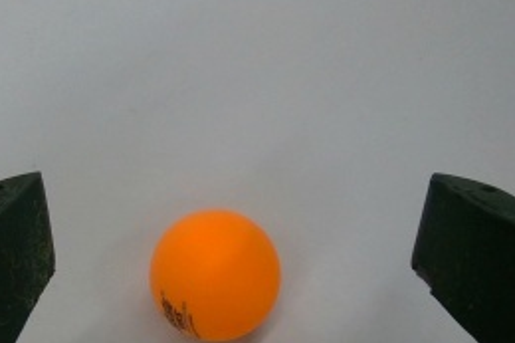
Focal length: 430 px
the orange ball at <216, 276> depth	12 centimetres
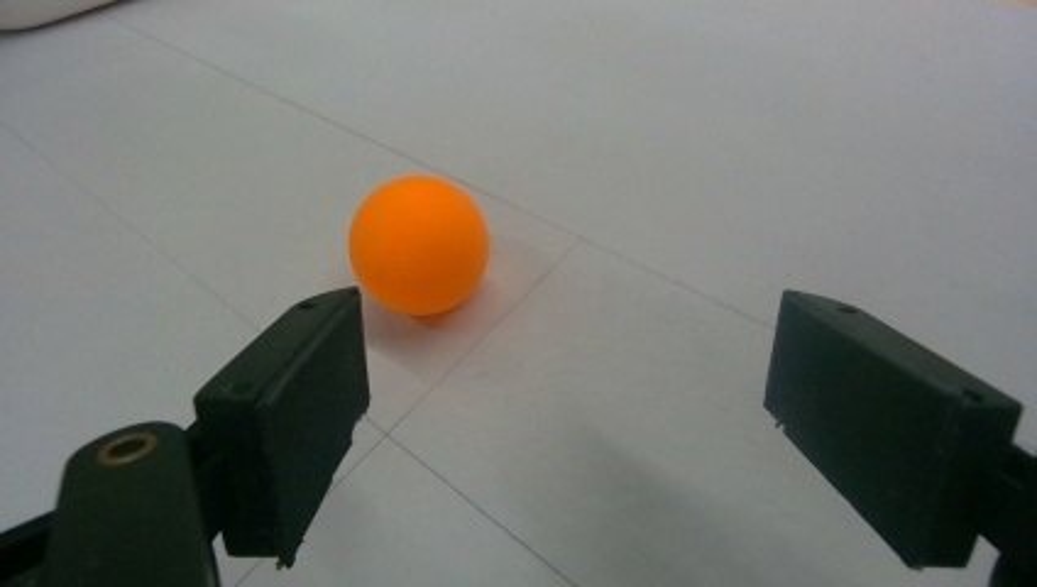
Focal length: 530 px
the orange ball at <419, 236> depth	14 centimetres
